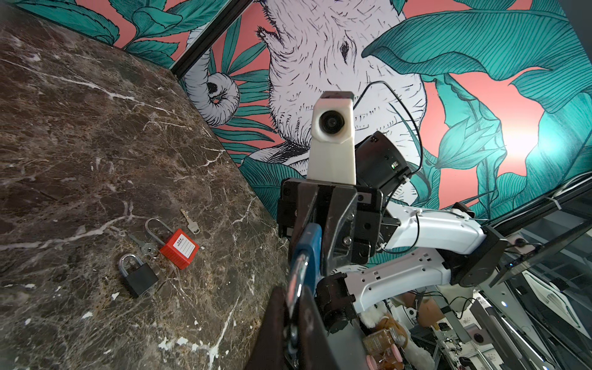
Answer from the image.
* **the black padlock at pixel (x=142, y=278) length (cm):** 5
* **farther object (the red padlock at pixel (x=179, y=248) | the key at pixel (x=192, y=225)):** key
* **distance from the black padlock at pixel (x=142, y=278) to the red padlock at pixel (x=179, y=248) (cm):** 6
